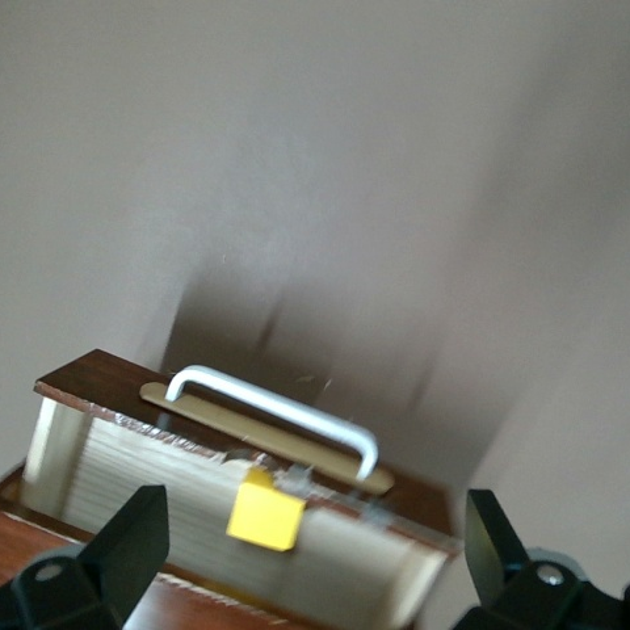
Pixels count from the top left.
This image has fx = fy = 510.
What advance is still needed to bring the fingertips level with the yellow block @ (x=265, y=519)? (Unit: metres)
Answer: 0.224 metres.
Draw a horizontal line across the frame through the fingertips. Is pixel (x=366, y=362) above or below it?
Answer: Above.
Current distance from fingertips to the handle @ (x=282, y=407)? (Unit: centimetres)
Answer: 22.1 centimetres.
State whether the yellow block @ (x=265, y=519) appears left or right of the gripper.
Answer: Left.
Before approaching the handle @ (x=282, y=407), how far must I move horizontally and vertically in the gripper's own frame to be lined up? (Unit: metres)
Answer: Left: 0.041 metres / down: 0.033 metres.
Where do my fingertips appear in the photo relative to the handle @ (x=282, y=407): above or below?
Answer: Below.
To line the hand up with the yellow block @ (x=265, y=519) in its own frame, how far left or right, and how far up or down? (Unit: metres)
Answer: Left: 0.058 metres / down: 0.127 metres.
